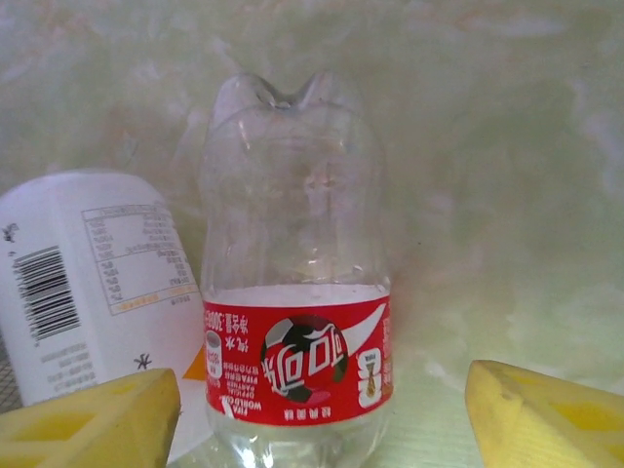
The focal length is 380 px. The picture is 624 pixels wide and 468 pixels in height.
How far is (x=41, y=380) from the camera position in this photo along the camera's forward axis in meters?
0.118

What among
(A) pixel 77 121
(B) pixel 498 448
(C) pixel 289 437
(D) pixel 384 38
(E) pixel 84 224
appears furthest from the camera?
(A) pixel 77 121

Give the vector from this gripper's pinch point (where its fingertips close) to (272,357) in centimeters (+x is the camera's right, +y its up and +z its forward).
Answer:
(-1.3, 0.4, 0.6)

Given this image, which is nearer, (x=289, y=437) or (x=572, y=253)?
(x=289, y=437)

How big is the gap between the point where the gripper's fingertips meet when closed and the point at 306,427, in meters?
0.016

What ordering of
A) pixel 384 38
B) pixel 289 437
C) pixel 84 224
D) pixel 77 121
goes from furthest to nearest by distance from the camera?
1. pixel 77 121
2. pixel 384 38
3. pixel 84 224
4. pixel 289 437

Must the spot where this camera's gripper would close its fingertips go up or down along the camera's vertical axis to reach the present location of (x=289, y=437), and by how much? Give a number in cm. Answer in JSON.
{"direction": "down", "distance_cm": 1.7}

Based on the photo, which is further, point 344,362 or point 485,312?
point 485,312

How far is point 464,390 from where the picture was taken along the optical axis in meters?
0.139

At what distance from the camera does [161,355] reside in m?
0.125

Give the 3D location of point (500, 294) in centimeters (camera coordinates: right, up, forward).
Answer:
(6.7, -2.2, 13.6)

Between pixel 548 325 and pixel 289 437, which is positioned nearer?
pixel 289 437

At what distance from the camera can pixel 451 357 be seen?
0.141 meters

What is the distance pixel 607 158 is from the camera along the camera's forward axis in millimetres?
126

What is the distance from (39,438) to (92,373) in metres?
0.052

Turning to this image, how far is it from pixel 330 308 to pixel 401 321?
0.057 metres

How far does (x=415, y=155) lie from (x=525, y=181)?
1.56 inches

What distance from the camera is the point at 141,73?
19.3cm

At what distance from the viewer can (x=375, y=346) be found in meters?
0.107

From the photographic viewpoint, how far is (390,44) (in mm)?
151

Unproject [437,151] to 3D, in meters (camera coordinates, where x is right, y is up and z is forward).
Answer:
(0.047, 0.032, 0.144)

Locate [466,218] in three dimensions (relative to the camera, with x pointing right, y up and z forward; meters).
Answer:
(0.056, 0.006, 0.140)

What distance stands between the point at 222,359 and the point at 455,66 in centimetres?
13.1

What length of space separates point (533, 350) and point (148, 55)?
0.711 feet

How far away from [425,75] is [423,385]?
0.390ft

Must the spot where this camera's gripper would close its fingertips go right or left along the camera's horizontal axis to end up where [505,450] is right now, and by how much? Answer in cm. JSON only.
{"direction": "right", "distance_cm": 3.7}

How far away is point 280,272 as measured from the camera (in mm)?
104
